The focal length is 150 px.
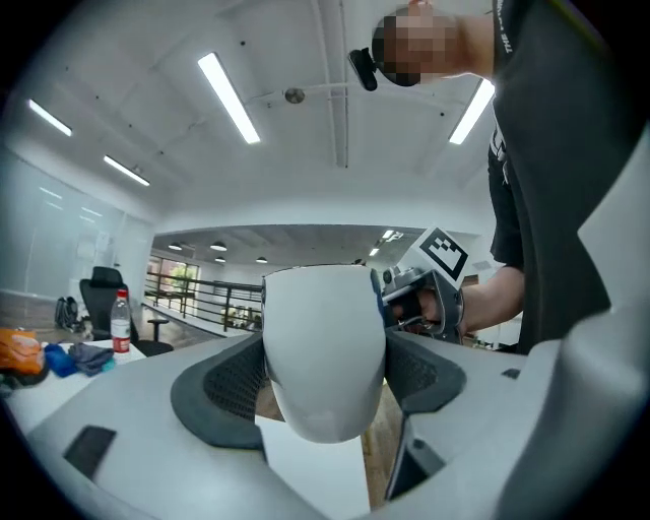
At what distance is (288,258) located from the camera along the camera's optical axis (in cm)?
641.8

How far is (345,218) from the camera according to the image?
2654mm

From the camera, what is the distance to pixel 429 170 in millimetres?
2424

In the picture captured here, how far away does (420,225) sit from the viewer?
2.487 metres

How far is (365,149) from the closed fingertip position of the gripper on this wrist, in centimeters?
331.7

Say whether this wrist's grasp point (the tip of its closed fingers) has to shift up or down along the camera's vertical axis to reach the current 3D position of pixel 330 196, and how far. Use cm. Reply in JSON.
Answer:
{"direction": "up", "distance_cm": 124.3}

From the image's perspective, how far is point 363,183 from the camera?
2.765 meters

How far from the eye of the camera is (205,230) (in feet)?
10.004

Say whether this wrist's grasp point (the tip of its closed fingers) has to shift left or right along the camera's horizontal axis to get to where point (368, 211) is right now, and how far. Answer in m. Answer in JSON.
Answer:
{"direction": "right", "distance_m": 0.723}

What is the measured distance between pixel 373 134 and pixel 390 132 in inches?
11.92

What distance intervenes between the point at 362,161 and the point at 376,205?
3.465 feet

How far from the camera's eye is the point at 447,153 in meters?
2.037

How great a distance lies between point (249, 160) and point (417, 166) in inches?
146.92

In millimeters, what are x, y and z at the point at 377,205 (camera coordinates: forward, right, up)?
(2651, 912, 986)

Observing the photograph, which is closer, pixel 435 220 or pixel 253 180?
pixel 435 220

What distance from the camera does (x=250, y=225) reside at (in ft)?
9.353

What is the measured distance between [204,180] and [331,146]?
350.1 cm

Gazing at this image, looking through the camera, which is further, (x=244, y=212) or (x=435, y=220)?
(x=244, y=212)

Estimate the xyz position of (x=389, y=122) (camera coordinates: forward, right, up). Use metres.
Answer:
(1.901, 1.011, 2.242)

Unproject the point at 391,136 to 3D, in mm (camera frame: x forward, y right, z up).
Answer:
(2151, 1124, 2163)

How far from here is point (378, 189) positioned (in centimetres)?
271.1

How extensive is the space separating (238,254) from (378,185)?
612.4 cm

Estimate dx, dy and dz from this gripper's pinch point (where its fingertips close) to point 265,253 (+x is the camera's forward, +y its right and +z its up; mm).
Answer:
(6310, -2719, 312)

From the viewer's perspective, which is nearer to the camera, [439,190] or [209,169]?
[439,190]

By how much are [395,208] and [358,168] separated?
1.151m
